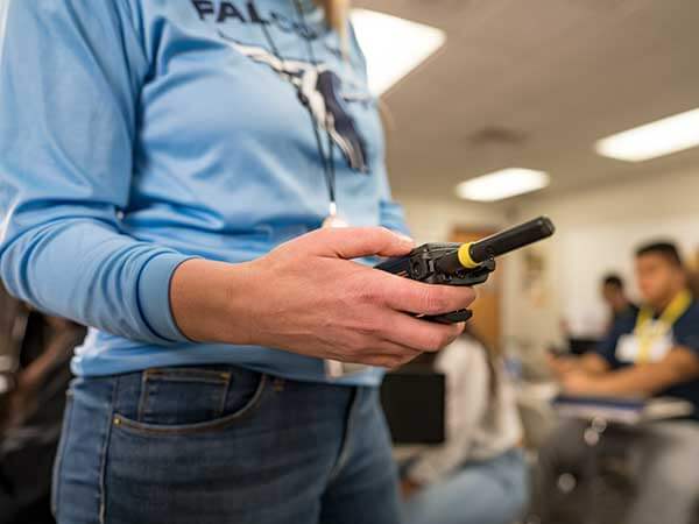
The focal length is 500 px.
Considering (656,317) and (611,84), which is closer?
(611,84)

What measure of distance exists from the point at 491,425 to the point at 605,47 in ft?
3.59

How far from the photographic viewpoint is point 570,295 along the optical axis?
210 inches

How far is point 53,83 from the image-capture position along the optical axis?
36 centimetres

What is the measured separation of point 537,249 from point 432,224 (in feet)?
6.74

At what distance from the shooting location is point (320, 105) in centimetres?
48

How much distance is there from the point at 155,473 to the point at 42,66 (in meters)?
0.30

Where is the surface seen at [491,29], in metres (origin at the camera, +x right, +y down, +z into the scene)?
(0.41, -0.67, 1.46)

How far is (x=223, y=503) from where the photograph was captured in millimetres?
378

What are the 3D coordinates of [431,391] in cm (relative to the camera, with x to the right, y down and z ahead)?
(18, 29, 111)

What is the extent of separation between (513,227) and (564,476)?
2.09 meters

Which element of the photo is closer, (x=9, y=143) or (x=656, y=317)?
(x=9, y=143)

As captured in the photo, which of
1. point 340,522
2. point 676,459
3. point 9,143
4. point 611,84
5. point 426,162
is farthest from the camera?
point 426,162

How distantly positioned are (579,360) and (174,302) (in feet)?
8.78

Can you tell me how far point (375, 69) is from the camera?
858mm

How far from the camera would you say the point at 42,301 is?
352mm

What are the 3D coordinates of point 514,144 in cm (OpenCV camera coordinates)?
(89, -64, 273)

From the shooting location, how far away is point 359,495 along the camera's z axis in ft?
1.65

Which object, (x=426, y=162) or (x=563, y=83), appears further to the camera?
(x=426, y=162)

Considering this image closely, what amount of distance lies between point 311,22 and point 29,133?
328mm

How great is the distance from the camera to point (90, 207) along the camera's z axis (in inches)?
14.4

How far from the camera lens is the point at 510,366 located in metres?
3.39

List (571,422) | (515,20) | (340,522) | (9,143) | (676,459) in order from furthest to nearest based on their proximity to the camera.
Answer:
(571,422) > (676,459) > (515,20) > (340,522) > (9,143)
